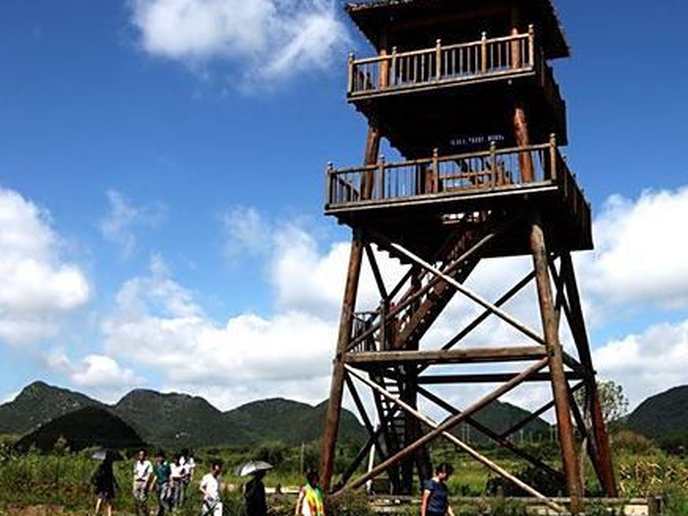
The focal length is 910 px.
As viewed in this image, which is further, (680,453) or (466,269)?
(680,453)

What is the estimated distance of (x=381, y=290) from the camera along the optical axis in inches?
801

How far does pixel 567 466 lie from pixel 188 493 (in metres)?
11.9

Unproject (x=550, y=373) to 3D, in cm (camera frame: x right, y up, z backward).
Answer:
(387, -217, -1707)

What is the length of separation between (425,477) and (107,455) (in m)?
7.38

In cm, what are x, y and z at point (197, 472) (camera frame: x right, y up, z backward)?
(-556, -816, -3475)

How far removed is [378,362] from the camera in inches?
719

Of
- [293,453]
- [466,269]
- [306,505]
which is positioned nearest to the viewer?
[306,505]

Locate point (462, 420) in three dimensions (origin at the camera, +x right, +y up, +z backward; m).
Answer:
(2.24, -3.09, -17.31)

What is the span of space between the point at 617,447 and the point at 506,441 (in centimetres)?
2261

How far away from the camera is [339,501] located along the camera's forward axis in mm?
17034

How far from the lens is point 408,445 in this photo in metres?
19.4

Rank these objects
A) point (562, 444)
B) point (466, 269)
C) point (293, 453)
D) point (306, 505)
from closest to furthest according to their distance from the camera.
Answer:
point (306, 505) → point (562, 444) → point (466, 269) → point (293, 453)

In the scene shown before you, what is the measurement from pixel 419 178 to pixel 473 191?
136cm

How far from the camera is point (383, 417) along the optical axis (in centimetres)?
2011

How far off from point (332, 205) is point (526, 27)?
568 centimetres

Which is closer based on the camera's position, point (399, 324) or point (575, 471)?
point (575, 471)

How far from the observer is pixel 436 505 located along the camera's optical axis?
42.7ft

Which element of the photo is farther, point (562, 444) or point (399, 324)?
point (399, 324)

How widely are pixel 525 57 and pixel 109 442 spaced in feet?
200

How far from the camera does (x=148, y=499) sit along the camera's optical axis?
916 inches

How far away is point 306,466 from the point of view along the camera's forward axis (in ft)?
123

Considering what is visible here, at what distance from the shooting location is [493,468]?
1677 cm
